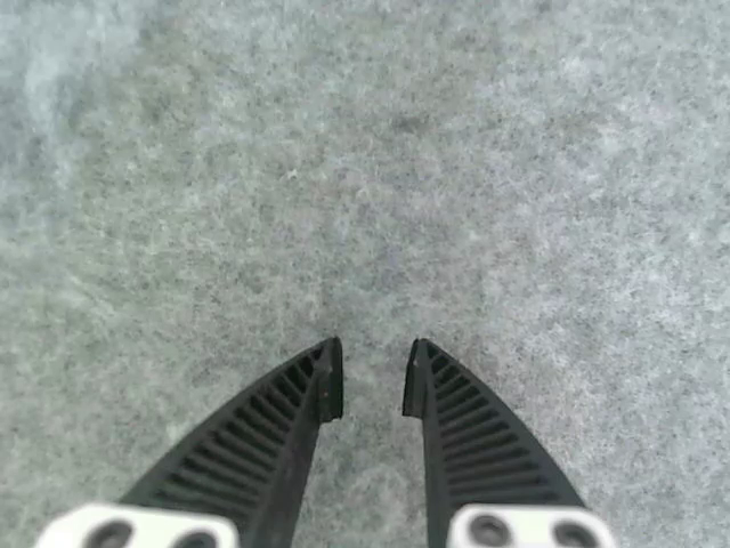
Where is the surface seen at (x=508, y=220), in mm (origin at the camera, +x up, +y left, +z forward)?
(15, -37, 146)

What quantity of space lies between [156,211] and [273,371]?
0.176 feet

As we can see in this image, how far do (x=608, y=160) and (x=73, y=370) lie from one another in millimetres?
155

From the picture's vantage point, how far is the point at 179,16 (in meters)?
0.136

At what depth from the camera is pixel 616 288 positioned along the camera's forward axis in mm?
149

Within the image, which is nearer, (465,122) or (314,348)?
(314,348)

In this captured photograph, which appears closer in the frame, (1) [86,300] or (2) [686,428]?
(1) [86,300]

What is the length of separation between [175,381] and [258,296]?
2.9 centimetres

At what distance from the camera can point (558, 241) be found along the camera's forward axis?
0.486ft

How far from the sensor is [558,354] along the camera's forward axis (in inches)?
5.71

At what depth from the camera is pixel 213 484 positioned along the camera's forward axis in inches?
3.20

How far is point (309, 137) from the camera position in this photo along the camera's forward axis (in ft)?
0.455

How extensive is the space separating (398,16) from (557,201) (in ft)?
0.227

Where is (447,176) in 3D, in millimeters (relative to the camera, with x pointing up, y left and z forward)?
(28, -20, 144)

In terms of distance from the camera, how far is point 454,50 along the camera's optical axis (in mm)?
148

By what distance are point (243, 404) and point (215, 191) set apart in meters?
0.060

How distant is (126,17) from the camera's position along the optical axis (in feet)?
0.439

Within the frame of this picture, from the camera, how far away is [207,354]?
13.0 centimetres

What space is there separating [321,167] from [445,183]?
35mm

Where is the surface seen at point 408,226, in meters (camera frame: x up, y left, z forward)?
(0.013, -0.009, 0.141)

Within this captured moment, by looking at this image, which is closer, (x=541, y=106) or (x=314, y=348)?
(x=314, y=348)
